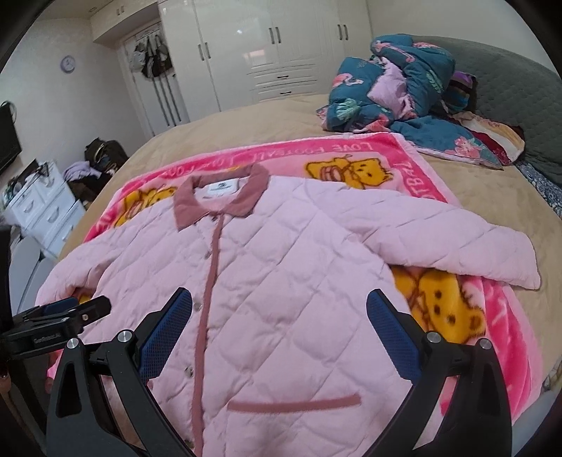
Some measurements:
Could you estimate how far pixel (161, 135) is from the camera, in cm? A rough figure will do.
134
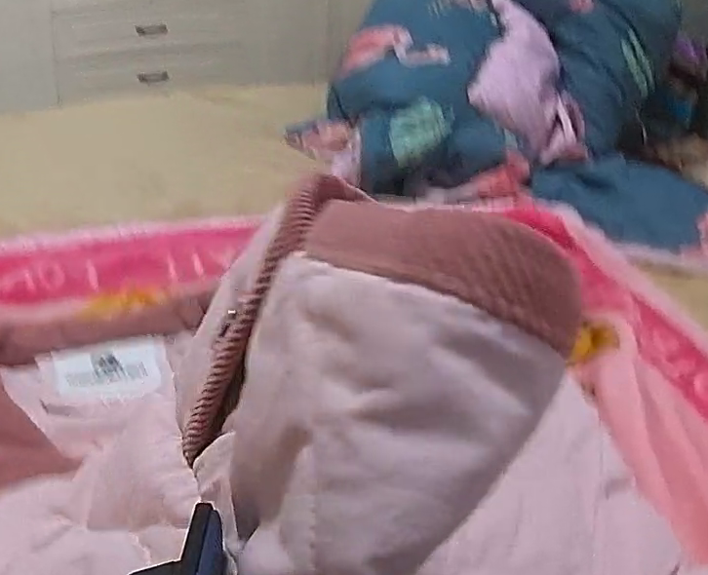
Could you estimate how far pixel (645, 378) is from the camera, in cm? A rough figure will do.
46
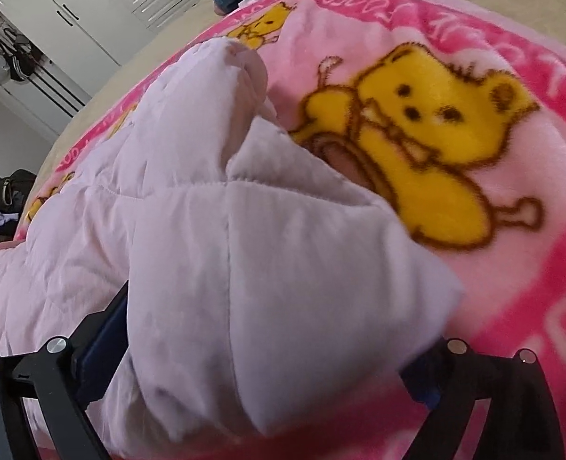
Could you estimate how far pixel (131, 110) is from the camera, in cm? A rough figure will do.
52
